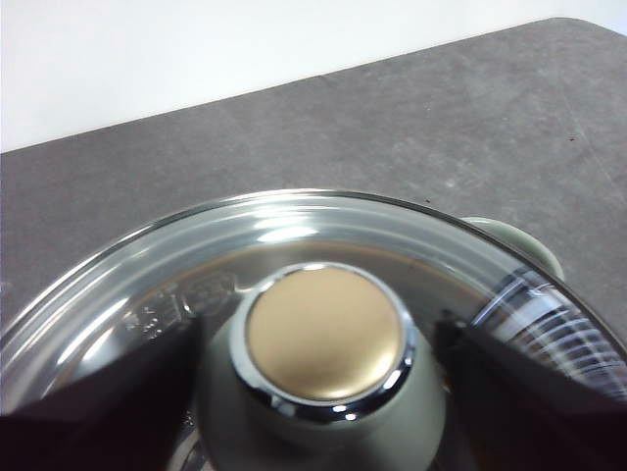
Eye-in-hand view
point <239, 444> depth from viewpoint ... 0.106 meters
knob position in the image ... <324, 334>
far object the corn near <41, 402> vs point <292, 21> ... No corn in this image
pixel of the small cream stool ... No small cream stool visible
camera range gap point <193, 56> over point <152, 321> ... 0.325 meters
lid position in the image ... <147, 286>
